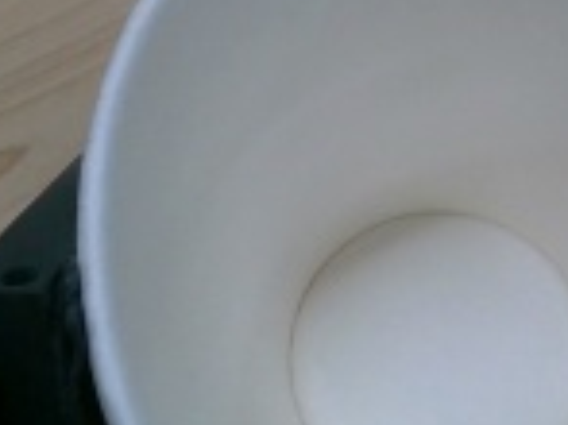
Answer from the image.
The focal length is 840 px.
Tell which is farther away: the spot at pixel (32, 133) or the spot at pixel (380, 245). The spot at pixel (32, 133), I'd say.
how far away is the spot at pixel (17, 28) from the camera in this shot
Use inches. About 7.2 in.
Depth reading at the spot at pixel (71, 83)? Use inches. The spot at pixel (71, 83) sits about 7.0 in away.
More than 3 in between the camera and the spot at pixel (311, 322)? yes
